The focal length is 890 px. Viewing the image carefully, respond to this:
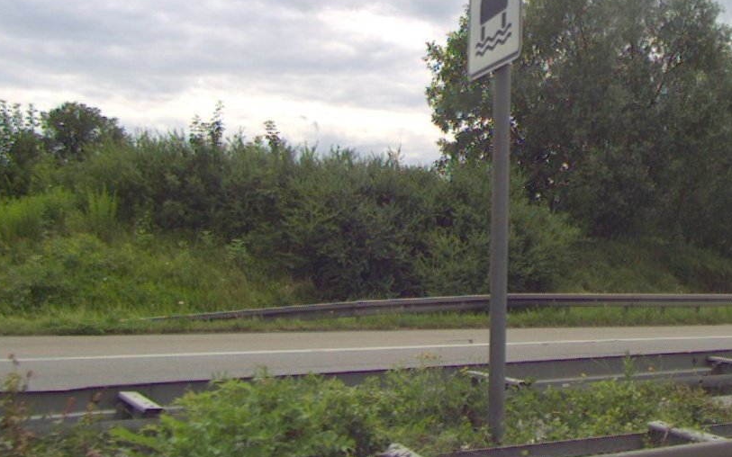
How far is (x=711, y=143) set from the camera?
107 feet

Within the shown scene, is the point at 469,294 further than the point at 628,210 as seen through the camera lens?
No

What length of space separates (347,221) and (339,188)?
3.42ft

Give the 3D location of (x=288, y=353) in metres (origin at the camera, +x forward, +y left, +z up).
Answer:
(12.22, 1.06, -1.66)

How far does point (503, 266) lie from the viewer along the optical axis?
24539 millimetres

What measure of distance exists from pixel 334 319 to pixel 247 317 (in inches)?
72.0

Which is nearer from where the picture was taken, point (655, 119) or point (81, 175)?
point (81, 175)

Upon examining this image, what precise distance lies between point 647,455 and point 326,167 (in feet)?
71.1

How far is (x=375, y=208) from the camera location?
24098 millimetres

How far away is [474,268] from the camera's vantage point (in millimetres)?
24508

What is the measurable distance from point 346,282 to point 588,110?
46.7 feet

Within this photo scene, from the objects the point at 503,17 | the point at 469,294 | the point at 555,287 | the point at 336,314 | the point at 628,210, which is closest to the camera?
the point at 503,17

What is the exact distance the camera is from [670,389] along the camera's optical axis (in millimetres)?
4810

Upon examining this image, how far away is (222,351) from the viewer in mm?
12492

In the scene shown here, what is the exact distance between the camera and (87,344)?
12938 millimetres

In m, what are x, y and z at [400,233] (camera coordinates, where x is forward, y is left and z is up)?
(24.57, -0.96, -0.13)

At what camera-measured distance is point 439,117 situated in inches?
1455

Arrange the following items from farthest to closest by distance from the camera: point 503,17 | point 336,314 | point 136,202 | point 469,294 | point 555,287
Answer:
point 555,287, point 136,202, point 469,294, point 336,314, point 503,17

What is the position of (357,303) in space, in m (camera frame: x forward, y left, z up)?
(18.95, 0.17, -1.55)

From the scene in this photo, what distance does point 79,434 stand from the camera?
354cm

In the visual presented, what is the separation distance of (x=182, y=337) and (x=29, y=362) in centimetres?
336

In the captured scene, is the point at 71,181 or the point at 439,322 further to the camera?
the point at 71,181

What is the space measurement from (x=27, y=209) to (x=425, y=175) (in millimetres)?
11607
